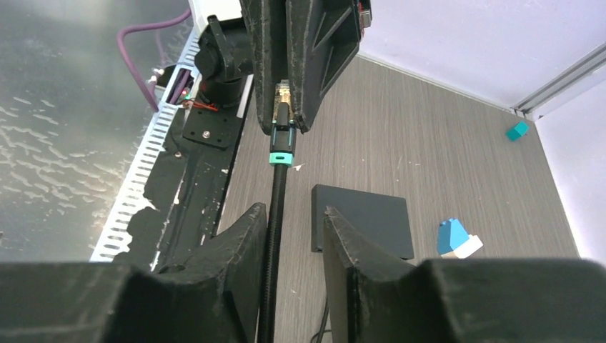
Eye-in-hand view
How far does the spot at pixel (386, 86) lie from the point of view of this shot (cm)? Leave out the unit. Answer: 66.4
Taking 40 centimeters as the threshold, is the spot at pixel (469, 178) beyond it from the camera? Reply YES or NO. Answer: YES
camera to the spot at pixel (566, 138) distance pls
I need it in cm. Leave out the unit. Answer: 72.5
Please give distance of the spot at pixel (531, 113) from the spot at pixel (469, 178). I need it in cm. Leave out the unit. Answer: 38.9
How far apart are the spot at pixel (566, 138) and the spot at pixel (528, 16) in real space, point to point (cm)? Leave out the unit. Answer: 30.1
